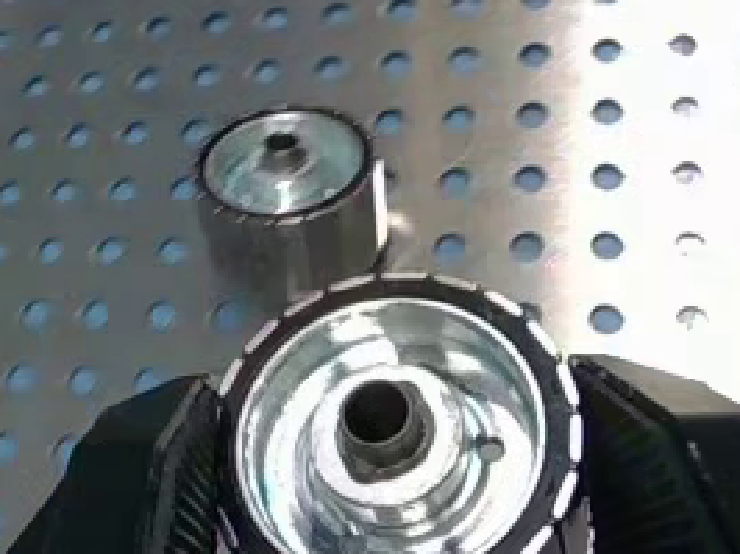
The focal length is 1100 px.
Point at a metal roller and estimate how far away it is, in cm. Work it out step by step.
Position in the image: (401, 494)
Edges: (223, 476), (580, 476)
Apparent size = 580 - 223 = 357 px
Real size ≈ 3.3 cm
Distance from the camera = focal length * real size / apparent size = 1100 * 3.3 / 357 = 10.2 cm
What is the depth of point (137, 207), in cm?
24.6
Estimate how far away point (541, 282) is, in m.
0.21
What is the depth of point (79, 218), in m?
0.25
